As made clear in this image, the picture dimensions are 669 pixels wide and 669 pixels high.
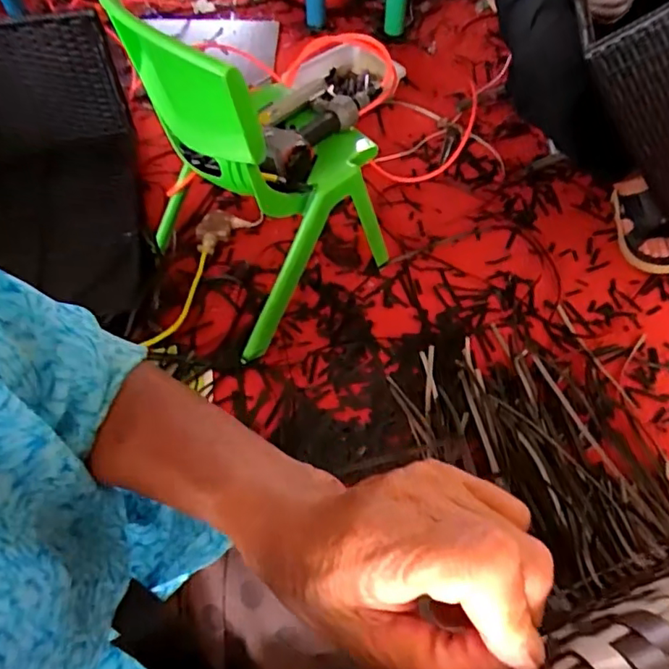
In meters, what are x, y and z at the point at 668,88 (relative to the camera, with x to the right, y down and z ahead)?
(0.472, -0.348, 0.785)

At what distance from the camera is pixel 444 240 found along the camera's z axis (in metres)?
1.175

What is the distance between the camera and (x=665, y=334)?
1064 millimetres

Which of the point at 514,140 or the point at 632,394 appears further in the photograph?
the point at 514,140

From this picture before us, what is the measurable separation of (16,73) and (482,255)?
1118 mm

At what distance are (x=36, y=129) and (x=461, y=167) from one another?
3.467 feet

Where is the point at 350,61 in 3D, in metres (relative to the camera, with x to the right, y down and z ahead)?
(0.041, -0.728, 1.475)

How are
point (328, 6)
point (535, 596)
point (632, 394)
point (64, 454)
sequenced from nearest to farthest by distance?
1. point (535, 596)
2. point (64, 454)
3. point (632, 394)
4. point (328, 6)

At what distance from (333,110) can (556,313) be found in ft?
1.868

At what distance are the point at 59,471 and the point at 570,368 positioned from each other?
91.2 cm

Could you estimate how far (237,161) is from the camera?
2.505 ft

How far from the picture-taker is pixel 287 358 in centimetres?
101.7

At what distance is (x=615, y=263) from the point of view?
115.4 centimetres

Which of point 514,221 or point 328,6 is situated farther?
point 328,6

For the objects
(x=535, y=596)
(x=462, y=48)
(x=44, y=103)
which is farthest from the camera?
(x=462, y=48)

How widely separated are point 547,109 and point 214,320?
2.356 feet

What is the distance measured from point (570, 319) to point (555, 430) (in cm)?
25.8

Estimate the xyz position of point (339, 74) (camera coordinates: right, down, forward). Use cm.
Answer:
(1.5, -71.0, 151.6)

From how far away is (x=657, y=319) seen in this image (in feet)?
3.541

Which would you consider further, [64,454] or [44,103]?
[44,103]

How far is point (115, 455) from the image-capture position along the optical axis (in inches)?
12.16

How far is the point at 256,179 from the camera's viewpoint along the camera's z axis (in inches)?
31.17

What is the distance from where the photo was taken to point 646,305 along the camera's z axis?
3.616 feet
